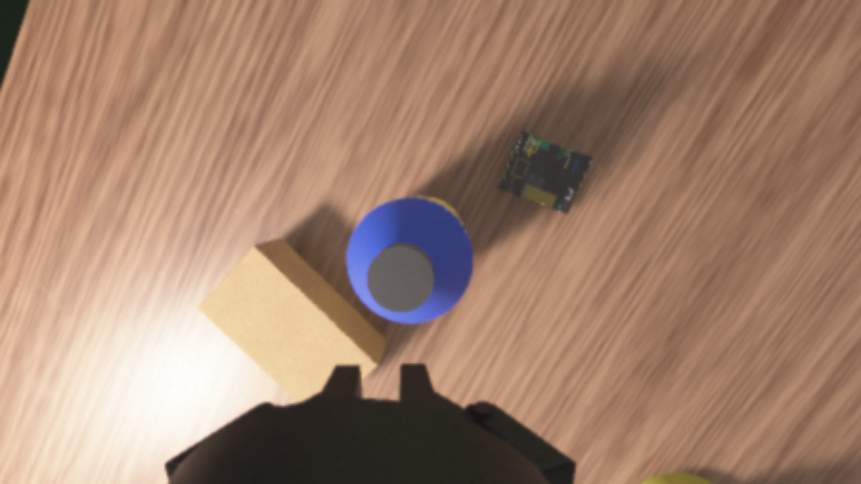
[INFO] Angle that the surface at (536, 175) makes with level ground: 0 deg
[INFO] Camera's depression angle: 83 deg
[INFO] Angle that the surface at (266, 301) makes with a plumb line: 90 deg
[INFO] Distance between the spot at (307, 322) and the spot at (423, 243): 14.7 centimetres
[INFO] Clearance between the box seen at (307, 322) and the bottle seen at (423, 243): 4.7 centimetres
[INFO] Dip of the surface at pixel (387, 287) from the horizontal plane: 0 deg
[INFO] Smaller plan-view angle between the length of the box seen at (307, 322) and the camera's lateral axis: 45 deg
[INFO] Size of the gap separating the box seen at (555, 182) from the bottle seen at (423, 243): 3.6 centimetres
